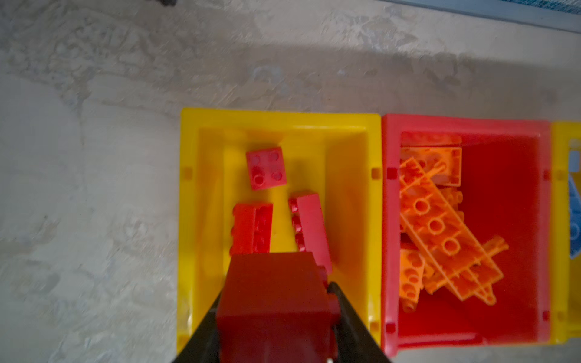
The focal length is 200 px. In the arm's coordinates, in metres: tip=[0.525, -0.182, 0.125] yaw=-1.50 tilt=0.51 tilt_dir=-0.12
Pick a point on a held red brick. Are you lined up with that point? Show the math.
Held red brick: at (276, 302)
Going straight down, the gripper lands at: (277, 292)
Gap right in the picture ≈ -0.002 m
Gap up in the picture ≈ 0.008 m (as if seen from straight overhead; perspective puts the point's pixel below the landing spot)
Picture right, in the arm's axes = (cos(yaw), sin(yaw)) = (cos(-1.50), sin(-1.50)) = (0.071, -0.997)
Picture up, in the arm's axes = (-sin(yaw), cos(yaw)) = (0.997, 0.071)
Move = gap right × picture right + gap up × picture up = -0.002 × (0.071, -0.997) + 0.008 × (0.997, 0.071) = (0.008, 0.003) m
Goal = tip + move = (0.525, -0.182) + (0.008, 0.003) = (0.533, -0.179) m
Distance to move = √(0.008² + 0.003²) = 0.009 m
Lined up (within 0.02 m)? 0.009 < 0.02, so yes
